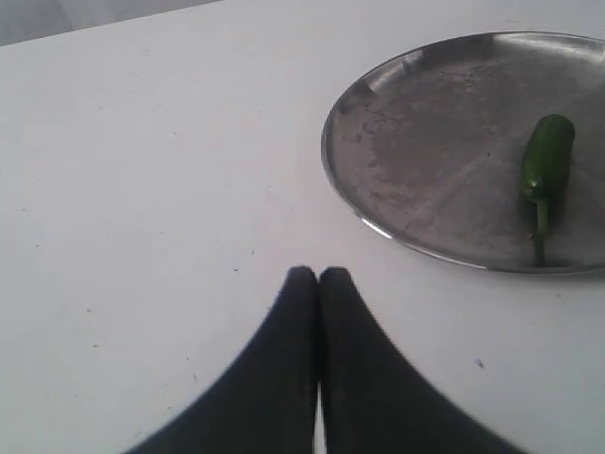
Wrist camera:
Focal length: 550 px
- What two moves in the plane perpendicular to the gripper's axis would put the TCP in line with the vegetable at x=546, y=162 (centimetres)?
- right: 13.3cm, down: 4.0cm
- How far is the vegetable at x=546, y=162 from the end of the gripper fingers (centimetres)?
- 24.0cm
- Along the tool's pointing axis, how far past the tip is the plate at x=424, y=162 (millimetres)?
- 247mm
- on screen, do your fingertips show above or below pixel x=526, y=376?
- above
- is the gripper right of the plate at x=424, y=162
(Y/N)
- N
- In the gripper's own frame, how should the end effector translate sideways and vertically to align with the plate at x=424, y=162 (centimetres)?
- right: 7.5cm, down: 6.0cm
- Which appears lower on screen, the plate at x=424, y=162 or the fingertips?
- the fingertips
